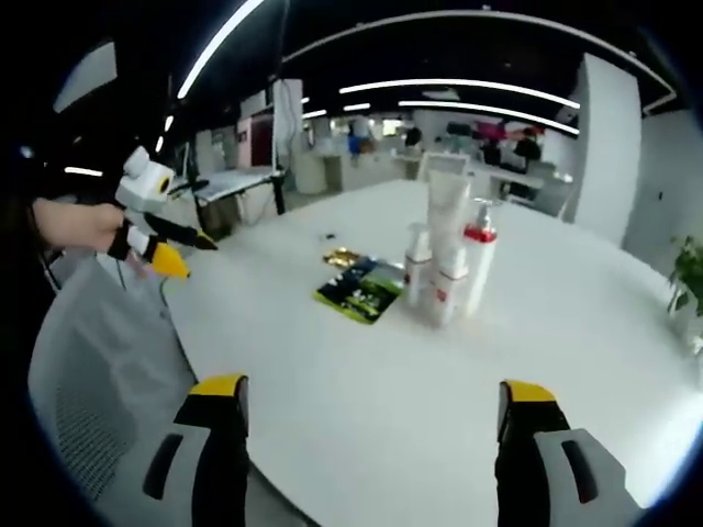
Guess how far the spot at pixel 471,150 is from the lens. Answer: 318.1 centimetres or so.
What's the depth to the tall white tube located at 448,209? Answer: Roughly 26.0 centimetres.
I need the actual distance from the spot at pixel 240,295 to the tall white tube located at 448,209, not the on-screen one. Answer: approx 34.7 centimetres
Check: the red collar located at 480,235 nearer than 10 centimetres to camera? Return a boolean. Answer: false
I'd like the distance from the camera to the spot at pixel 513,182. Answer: It's 196.8 centimetres away.
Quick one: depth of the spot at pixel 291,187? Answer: Approximately 380.5 centimetres.
